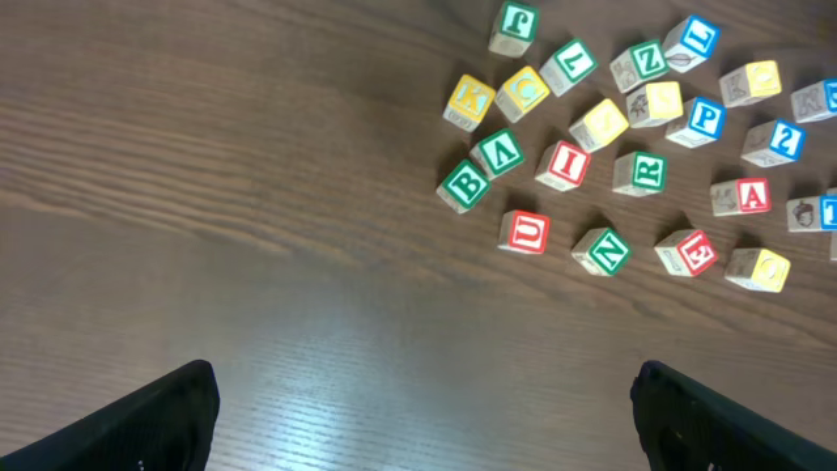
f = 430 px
- sideways move needed to align with the cube at (689, 43)?
- 232 mm to the right
- sideways move needed to align with the block at (751, 84)?
- 289 mm to the right
- What's the depth of the cube at (689, 43) in this frame?
- 363 mm
